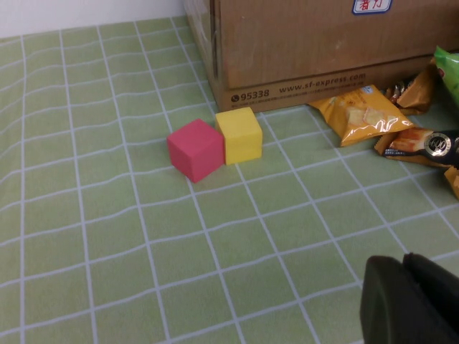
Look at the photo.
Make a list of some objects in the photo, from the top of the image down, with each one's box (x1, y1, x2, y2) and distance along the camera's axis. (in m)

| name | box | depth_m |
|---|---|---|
| cardboard box | [184, 0, 459, 111] | 0.408 |
| brown snack packet | [385, 59, 438, 115] | 0.446 |
| orange snack packet | [309, 85, 414, 147] | 0.426 |
| yellow cube | [216, 108, 262, 165] | 0.400 |
| red cube | [167, 119, 224, 183] | 0.383 |
| brown snack packet | [375, 128, 459, 168] | 0.395 |

